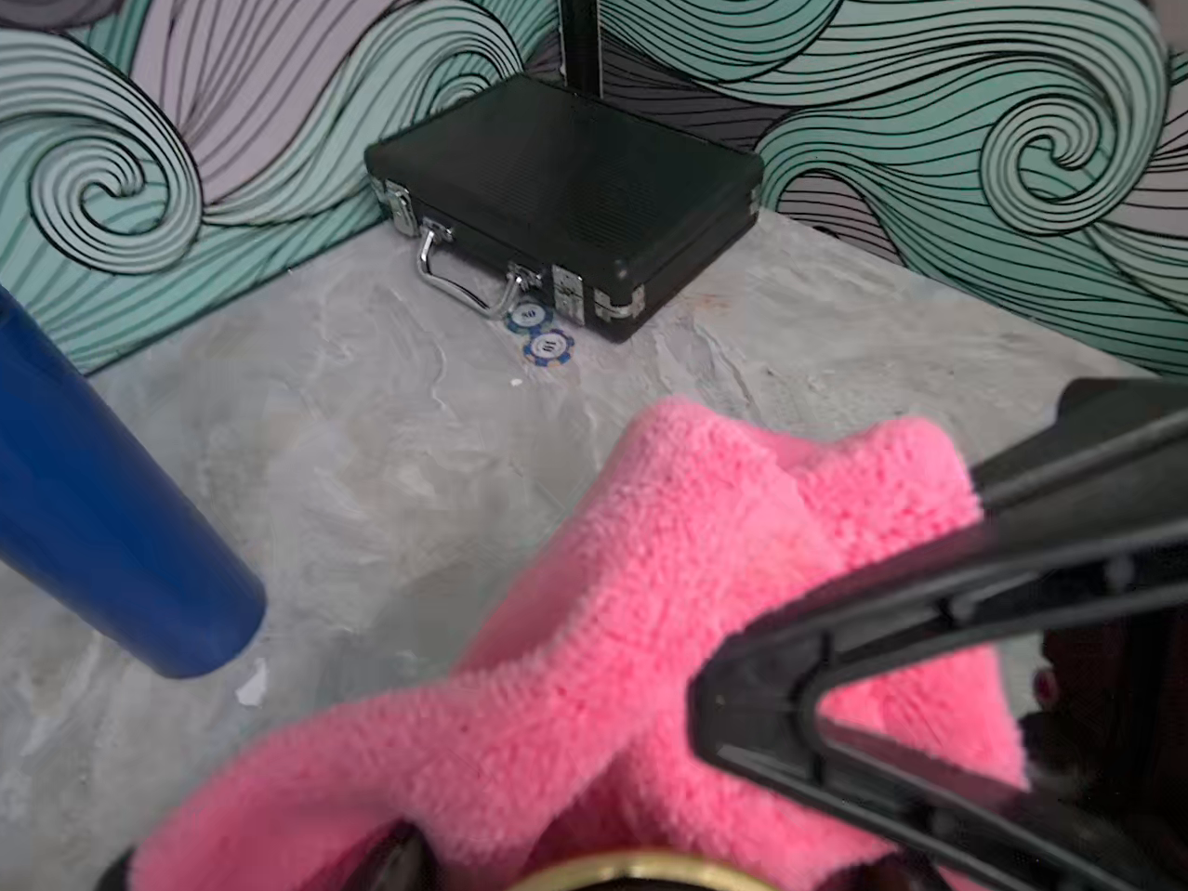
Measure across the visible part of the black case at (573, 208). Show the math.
Real size ≈ 31.0 cm
Edge pixels: (383, 140), (712, 258)
Size in pixels = √((712 − 383)² + (258 − 140)²) = 350 px
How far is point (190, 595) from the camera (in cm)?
30.6
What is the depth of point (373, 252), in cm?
57.4
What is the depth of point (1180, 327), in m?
0.51
